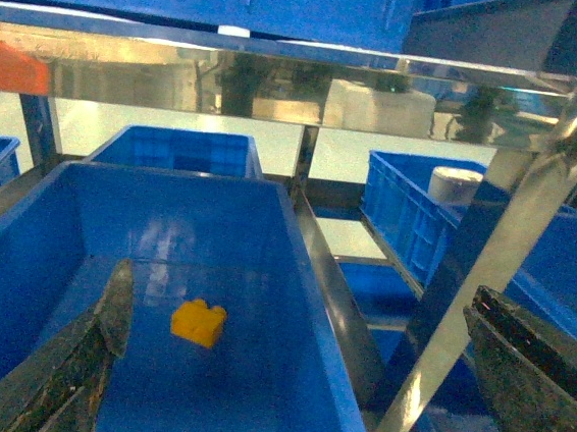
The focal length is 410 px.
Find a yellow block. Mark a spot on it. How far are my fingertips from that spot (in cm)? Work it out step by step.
Where the fingertips would meet: at (295, 307), depth ≈ 10.0 cm
Yellow block: at (199, 323), depth ≈ 55.6 cm
Ahead = object depth − fingertip depth = 55.6 − 10.0 = 45.6 cm
Right of the fingertips ≈ -9.0 cm
Down from the fingertips ≈ 12.5 cm
Distance = √(ahead² + right² + down²) = √(45.6² + (-9.0)² + 12.5²) = 48.1 cm
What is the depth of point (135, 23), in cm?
22.3
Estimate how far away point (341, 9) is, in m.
0.283
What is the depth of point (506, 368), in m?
0.087
